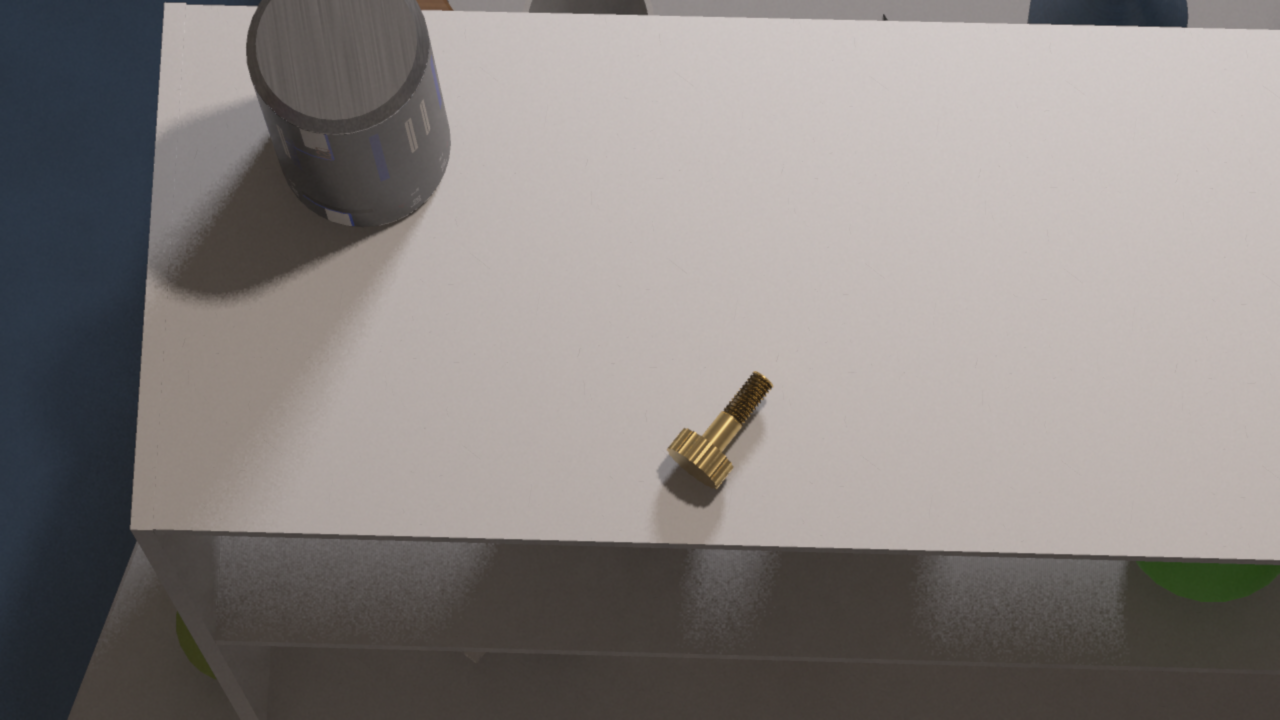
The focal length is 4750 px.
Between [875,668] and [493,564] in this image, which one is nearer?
[493,564]

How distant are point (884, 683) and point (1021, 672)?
0.06 metres

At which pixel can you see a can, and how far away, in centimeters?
(351, 105), 169.6 centimeters

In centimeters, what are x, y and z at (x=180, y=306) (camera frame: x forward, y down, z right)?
(180.6, -2.0, -17.5)

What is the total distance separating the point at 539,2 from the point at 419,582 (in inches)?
19.58

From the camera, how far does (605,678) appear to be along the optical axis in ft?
7.12

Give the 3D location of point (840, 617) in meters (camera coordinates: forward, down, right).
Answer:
(1.971, 0.107, 0.083)

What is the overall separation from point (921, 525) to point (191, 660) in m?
0.68

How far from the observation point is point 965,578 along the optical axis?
197.3 centimetres

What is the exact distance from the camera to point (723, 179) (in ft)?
5.95

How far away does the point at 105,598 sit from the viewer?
3.15 m

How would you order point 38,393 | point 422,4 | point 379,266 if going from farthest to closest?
point 38,393
point 422,4
point 379,266

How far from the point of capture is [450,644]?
1.97m

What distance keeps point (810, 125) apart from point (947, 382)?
11.4cm

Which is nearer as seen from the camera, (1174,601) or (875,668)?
(1174,601)

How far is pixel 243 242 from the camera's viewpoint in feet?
5.94

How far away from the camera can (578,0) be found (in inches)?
95.34

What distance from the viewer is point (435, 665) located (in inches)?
85.63
